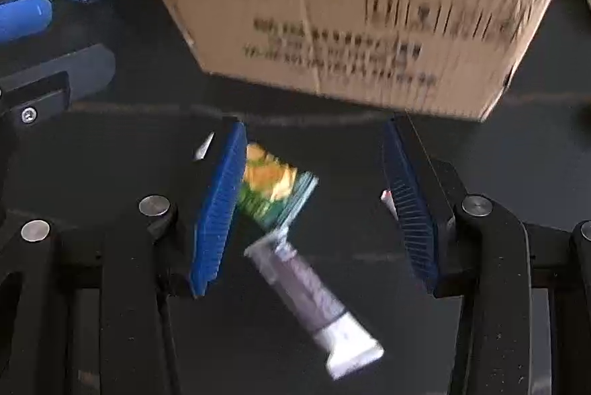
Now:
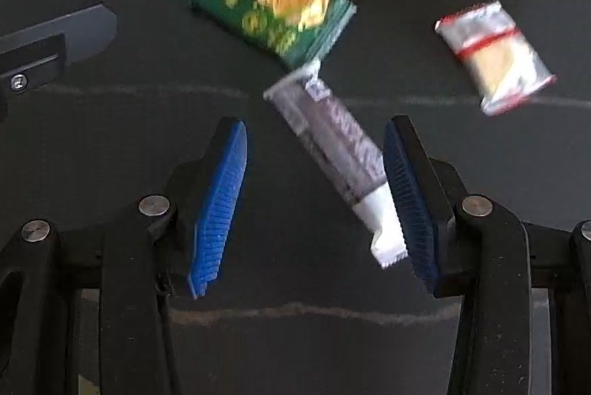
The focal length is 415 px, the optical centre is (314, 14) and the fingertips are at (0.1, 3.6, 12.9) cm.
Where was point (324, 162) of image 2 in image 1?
[290, 304]
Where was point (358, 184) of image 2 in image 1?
[317, 321]
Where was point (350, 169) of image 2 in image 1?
[311, 311]
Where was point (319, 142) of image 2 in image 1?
[286, 290]
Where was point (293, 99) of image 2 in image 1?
[266, 257]
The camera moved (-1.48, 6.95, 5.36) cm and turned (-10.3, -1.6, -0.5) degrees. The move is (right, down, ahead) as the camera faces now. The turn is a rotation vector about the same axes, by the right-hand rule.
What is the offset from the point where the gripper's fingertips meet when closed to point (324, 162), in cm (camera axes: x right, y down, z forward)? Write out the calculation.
In image 1: (290, 304)
Lens distortion: too large to triangulate
Depth: about 18.7 cm
Right of the camera: about 0.4 cm
Down from the camera: about 6.9 cm
Offset = (right, down, depth) - fingertips = (0.4, 6.9, 18.7) - (0.1, 3.6, 12.9) = (0.3, 3.3, 5.8) cm
Between the fingers? no
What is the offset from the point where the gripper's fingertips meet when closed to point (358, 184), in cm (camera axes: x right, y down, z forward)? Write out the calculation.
In image 1: (317, 321)
Lens distortion: too large to triangulate
Depth: about 17.6 cm
Right of the camera: about 2.0 cm
Down from the camera: about 7.7 cm
Offset = (right, down, depth) - fingertips = (2.0, 7.7, 17.6) - (0.1, 3.6, 12.9) = (1.9, 4.1, 4.7) cm
Between the fingers? no
